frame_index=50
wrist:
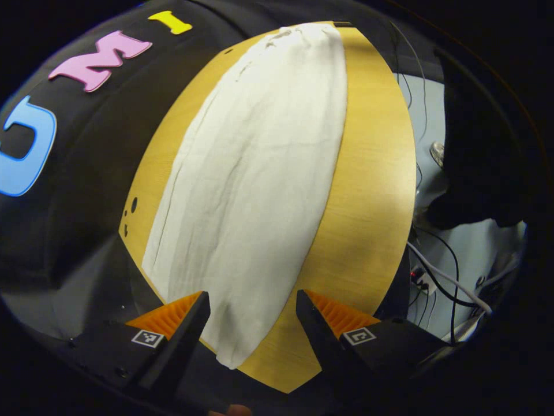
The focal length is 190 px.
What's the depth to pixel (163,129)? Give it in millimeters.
495 mm or so.
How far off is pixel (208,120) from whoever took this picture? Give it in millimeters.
I'd estimate 313 mm.
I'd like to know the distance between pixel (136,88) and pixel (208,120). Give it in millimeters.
It's about 438 mm.
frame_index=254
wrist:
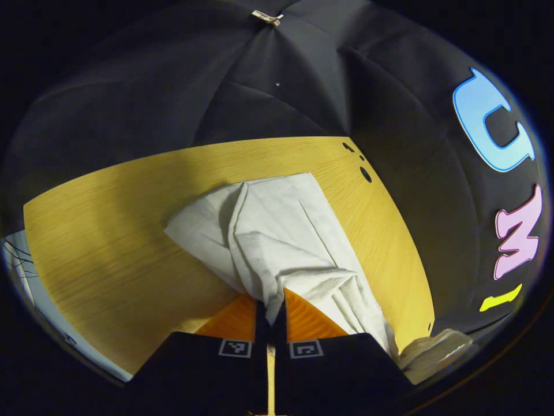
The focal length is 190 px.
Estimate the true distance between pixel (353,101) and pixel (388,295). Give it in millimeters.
I'd say 619 mm.
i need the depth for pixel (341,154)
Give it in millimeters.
Looks like 423 mm.
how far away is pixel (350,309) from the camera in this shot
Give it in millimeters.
Depth: 172 mm.
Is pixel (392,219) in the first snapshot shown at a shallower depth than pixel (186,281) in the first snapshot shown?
yes
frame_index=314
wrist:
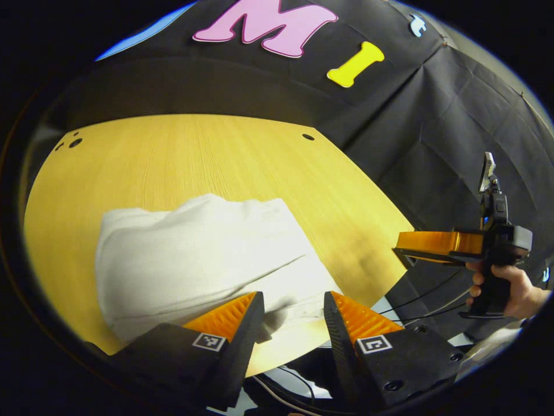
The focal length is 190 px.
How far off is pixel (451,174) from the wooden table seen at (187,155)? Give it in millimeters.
The distance is about 1180 mm.
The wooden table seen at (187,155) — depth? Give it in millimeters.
That's 369 mm.
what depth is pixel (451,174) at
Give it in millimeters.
Pixel (451,174) sits about 655 mm away.
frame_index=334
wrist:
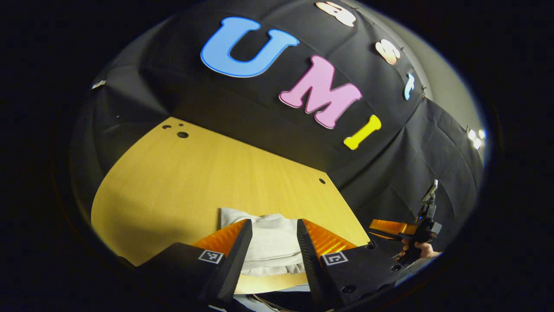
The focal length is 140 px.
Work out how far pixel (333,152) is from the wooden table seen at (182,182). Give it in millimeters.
791 mm
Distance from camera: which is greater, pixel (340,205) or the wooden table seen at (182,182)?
Pixel (340,205) is deeper.
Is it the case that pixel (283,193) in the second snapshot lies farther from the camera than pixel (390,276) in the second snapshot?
no
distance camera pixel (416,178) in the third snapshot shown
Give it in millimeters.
Approximately 747 mm.
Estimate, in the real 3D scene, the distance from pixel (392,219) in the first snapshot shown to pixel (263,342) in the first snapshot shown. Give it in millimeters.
Around 181 mm.
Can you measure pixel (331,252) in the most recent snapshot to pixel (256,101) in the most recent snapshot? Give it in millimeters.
Close to 589 mm.
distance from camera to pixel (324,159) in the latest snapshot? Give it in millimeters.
Depth: 848 mm.
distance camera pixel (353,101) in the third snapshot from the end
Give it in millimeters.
472 mm.
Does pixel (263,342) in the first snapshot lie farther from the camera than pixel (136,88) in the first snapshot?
no
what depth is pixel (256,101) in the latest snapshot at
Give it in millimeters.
Its depth is about 532 mm.
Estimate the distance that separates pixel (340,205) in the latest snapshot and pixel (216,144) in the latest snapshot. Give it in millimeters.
The distance is about 783 mm.
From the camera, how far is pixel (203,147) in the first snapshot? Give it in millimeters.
It's about 288 mm away.
